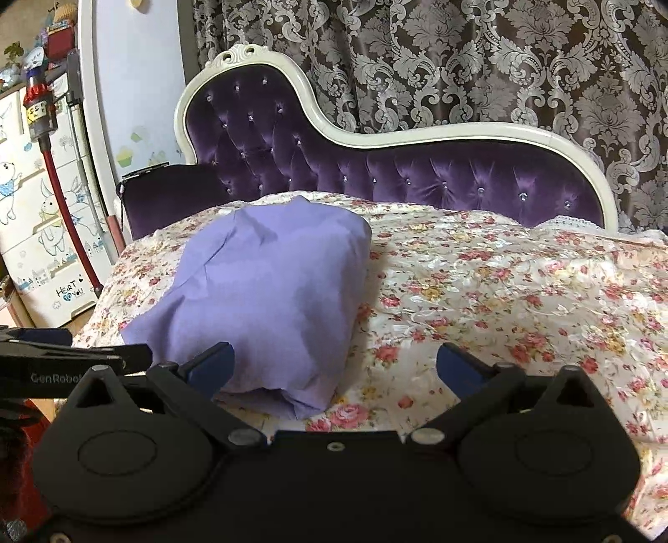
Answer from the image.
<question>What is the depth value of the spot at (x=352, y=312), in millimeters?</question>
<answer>288 millimeters</answer>
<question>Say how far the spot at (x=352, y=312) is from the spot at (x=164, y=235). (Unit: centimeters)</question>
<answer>64.7 centimeters</answer>
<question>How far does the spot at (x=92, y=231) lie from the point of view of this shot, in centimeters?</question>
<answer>108.2 centimeters</answer>
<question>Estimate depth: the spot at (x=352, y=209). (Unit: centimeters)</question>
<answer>69.2 centimeters</answer>
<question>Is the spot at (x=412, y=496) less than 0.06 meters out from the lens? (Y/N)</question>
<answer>Y</answer>
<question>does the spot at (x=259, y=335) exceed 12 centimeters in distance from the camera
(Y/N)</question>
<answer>Y</answer>
